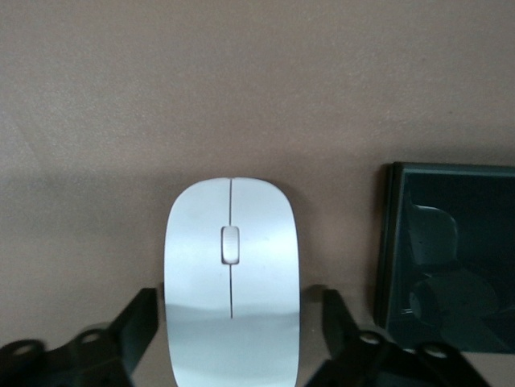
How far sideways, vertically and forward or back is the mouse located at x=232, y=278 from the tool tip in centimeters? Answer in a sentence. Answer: The three-part move needed to put the fingertips on the mouse located at x=232, y=278 is 0.1cm left, 3.3cm up and 3.6cm back.
